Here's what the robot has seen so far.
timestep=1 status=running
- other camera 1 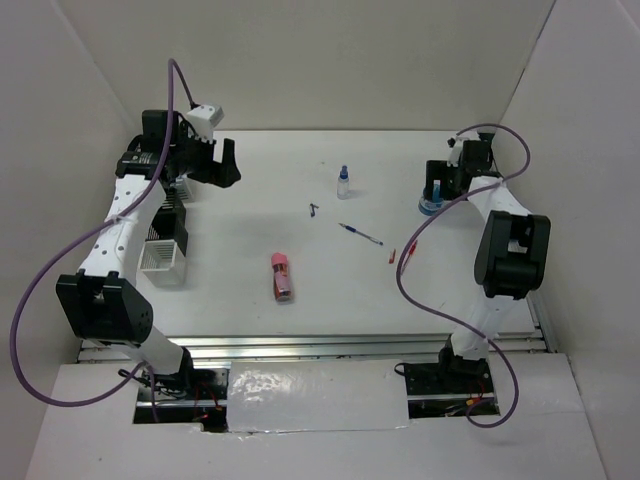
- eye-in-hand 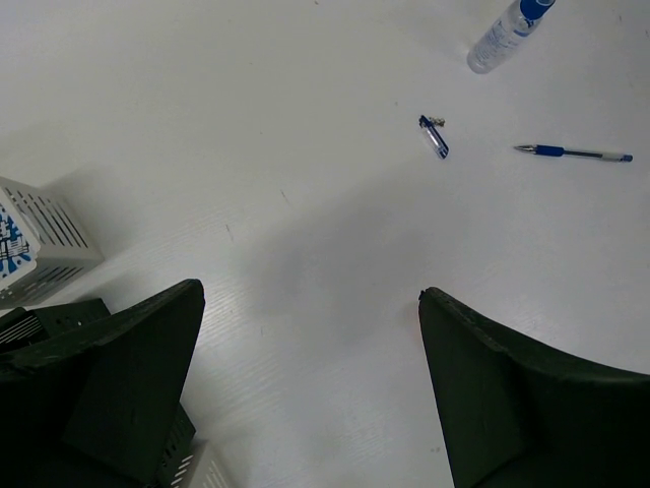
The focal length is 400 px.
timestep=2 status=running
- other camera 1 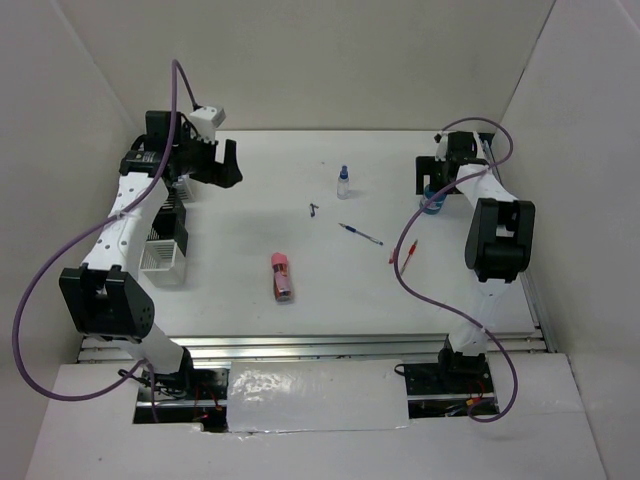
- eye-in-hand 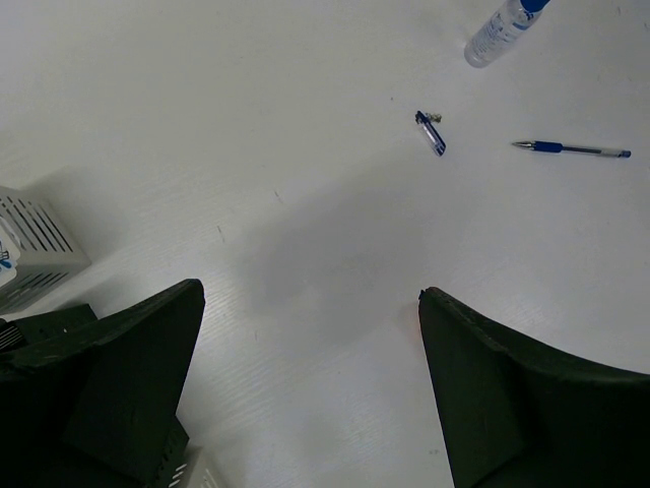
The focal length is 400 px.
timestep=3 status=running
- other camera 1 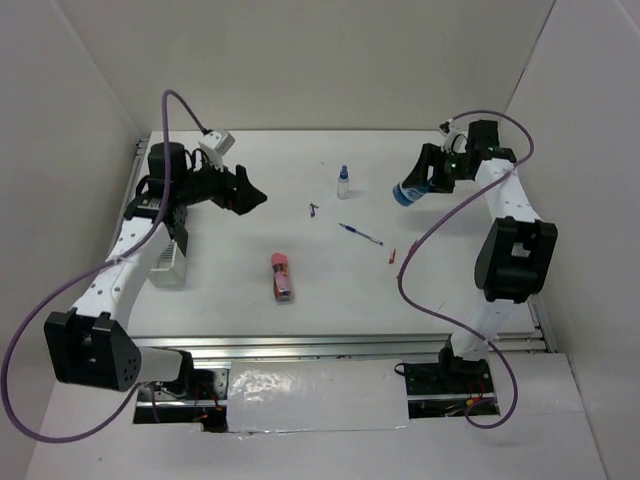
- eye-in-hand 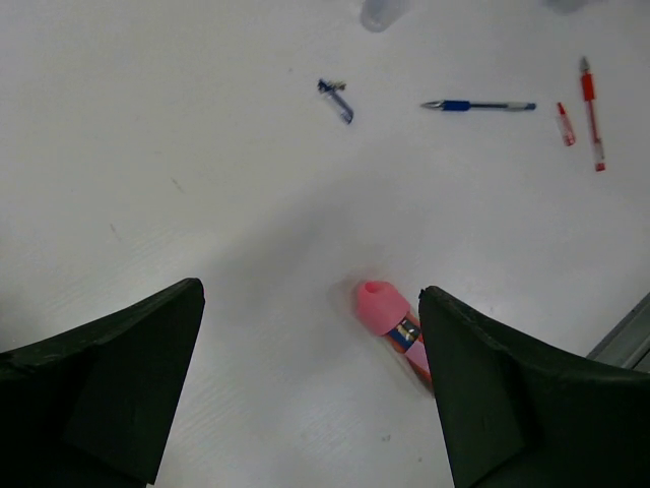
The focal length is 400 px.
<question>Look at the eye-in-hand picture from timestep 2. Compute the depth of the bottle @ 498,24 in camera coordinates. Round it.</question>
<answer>Roughly 14in.</answer>
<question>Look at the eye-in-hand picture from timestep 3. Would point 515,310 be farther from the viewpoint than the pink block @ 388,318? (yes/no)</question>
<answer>yes</answer>
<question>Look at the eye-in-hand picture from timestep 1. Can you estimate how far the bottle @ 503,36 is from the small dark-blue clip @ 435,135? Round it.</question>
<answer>roughly 4in</answer>
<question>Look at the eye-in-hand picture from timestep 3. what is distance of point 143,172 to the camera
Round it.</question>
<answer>It's roughly 13in from the lens.</answer>
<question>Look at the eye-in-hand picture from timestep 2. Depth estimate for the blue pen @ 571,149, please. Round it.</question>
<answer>Close to 17in.</answer>
